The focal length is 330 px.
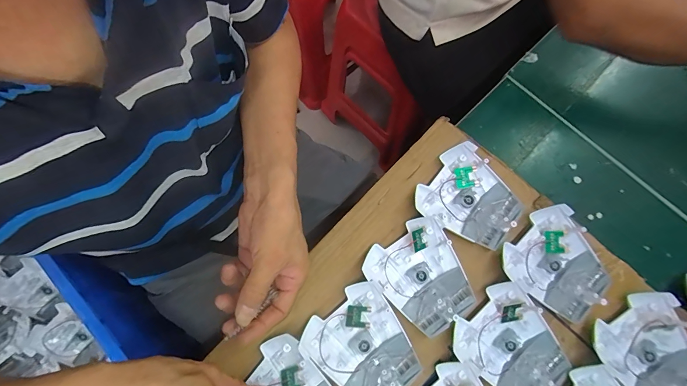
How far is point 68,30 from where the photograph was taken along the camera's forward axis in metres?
0.184

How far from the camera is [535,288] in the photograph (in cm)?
34.4

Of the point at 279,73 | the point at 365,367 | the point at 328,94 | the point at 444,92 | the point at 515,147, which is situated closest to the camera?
the point at 365,367

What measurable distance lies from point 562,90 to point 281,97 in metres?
0.367

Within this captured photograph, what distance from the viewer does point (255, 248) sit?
1.006 feet

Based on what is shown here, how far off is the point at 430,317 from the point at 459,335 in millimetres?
34

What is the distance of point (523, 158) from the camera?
41.2 centimetres

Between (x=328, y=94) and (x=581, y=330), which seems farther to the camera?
(x=328, y=94)

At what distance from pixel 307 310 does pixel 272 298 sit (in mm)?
47

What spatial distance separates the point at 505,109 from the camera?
425 mm

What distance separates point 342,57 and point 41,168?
727 mm

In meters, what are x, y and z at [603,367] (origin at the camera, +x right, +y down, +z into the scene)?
(0.256, 0.172, 0.325)

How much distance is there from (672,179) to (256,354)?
0.525 metres

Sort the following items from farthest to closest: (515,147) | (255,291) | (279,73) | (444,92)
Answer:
(444,92)
(515,147)
(279,73)
(255,291)

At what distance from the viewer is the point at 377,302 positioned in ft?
1.147

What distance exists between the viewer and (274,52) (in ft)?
1.239

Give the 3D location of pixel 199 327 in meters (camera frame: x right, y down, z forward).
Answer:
(-0.225, 0.210, 0.513)

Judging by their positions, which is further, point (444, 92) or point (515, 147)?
point (444, 92)

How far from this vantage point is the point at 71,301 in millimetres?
424

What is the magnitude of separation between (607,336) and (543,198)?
0.154 metres

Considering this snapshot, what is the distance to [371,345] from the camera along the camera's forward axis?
343 millimetres

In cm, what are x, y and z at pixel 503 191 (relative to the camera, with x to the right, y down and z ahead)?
(18.4, -0.2, 38.0)

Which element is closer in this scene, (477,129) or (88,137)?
(88,137)
